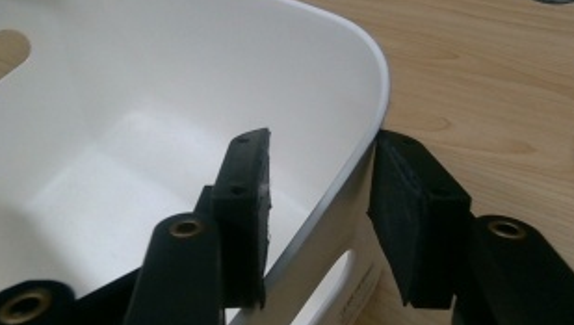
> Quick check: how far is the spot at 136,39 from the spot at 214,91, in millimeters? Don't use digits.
Sixty-three millimetres
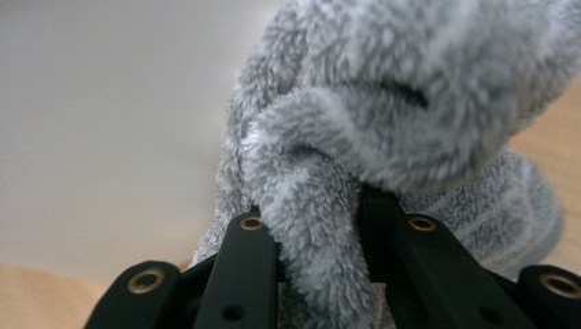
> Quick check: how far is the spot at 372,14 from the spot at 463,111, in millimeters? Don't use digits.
Twenty-eight millimetres
